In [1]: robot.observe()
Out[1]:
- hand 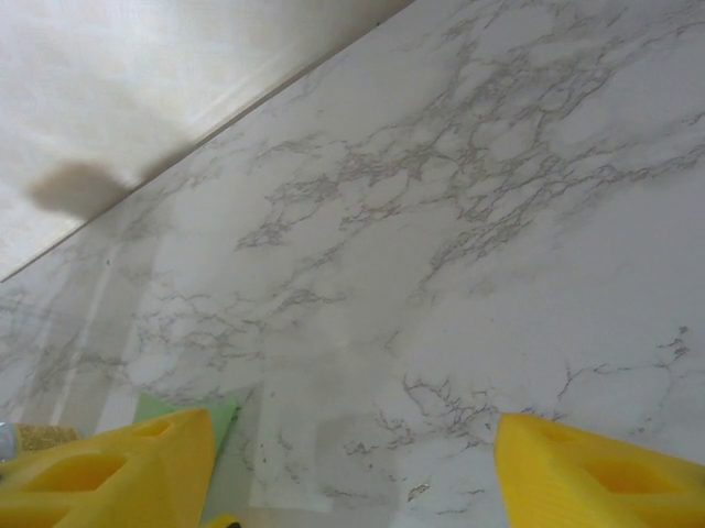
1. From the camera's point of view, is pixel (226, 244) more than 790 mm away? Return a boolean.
false
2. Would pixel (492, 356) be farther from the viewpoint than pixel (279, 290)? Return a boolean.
false
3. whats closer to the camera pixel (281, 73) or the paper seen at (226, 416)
the paper seen at (226, 416)
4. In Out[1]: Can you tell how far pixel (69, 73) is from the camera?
~417 mm
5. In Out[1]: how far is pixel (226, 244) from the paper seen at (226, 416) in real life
~160 mm
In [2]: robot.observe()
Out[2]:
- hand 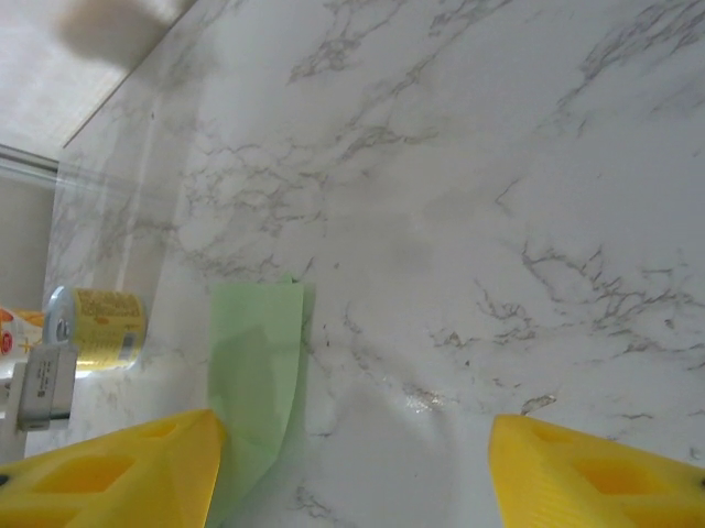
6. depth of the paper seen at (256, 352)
~287 mm
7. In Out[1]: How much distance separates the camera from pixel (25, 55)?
~397 mm
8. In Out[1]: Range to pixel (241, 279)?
~383 mm
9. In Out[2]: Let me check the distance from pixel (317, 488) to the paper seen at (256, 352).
~94 mm
